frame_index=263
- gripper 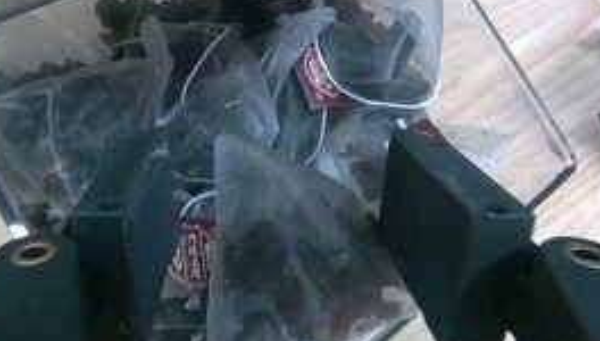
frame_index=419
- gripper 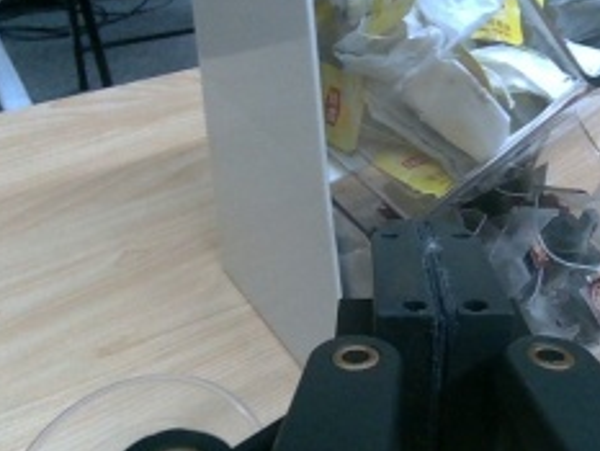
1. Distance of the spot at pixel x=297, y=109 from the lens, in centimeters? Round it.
That's 19 cm.
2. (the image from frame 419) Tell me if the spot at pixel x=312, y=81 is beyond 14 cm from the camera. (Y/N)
Y
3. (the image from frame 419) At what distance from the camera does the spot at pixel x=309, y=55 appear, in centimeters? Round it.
Depth: 18 cm.
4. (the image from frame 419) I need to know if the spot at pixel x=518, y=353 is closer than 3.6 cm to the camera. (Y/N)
N
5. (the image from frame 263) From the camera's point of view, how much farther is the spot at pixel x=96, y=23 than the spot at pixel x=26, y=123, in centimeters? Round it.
Something like 3 cm.
